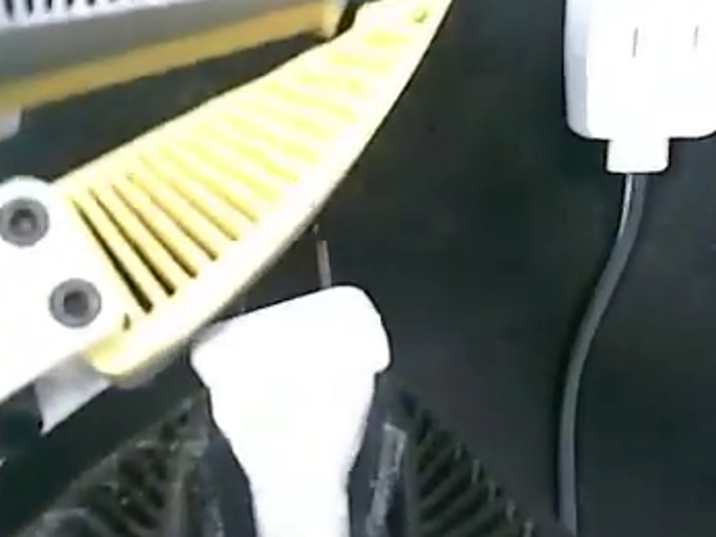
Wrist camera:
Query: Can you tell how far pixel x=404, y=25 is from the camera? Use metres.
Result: Approximately 0.127 m
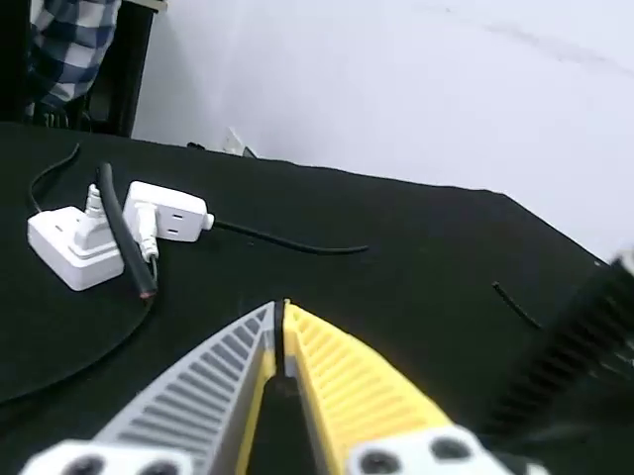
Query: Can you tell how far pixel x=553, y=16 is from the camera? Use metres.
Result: Approximately 0.690 m
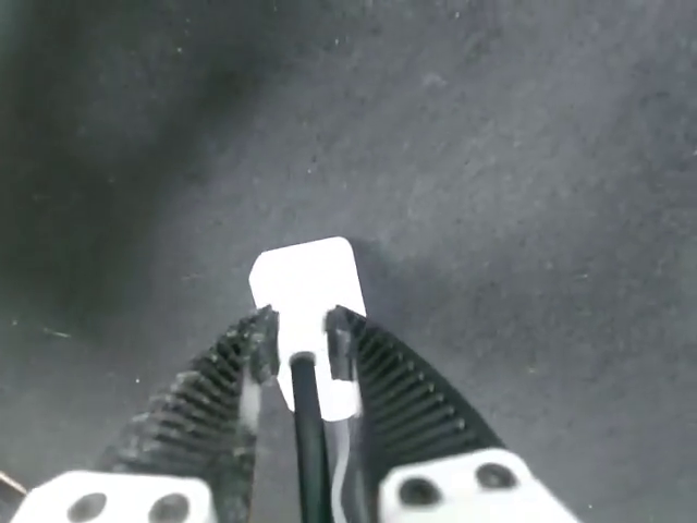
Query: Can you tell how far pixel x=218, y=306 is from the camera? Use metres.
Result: Approximately 0.152 m
